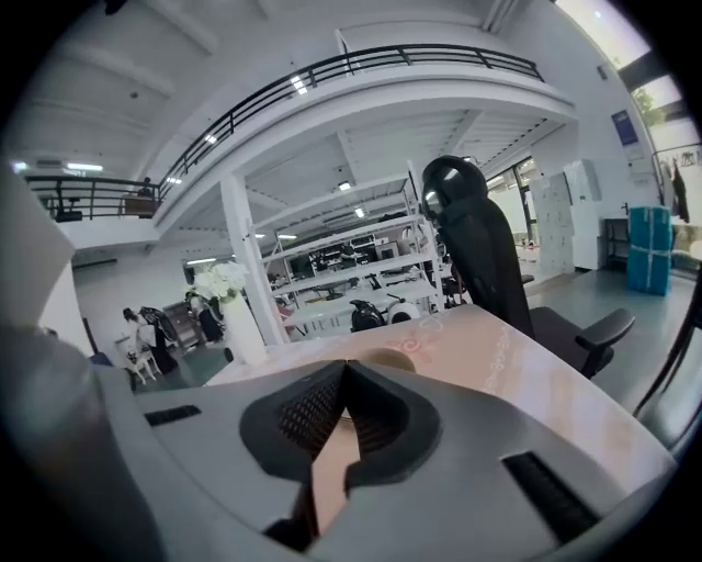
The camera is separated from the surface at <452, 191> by 0.39 m.
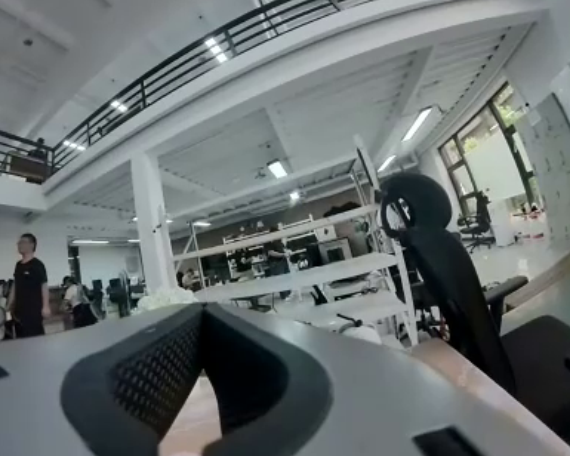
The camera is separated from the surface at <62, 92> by 2.62 m.
